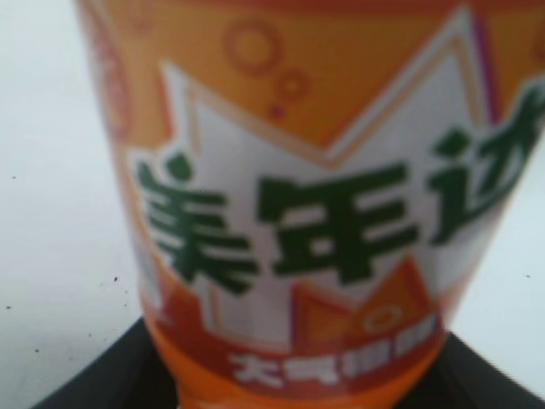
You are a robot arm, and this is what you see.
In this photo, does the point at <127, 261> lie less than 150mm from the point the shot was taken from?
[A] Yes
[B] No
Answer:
B
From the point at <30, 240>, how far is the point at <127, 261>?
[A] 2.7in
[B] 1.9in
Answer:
B
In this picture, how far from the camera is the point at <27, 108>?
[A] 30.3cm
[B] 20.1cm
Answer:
A
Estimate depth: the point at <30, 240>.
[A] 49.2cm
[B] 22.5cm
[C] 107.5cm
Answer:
B
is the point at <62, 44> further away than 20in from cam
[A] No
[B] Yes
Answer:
A
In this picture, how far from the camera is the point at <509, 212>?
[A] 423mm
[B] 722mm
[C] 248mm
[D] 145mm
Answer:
C
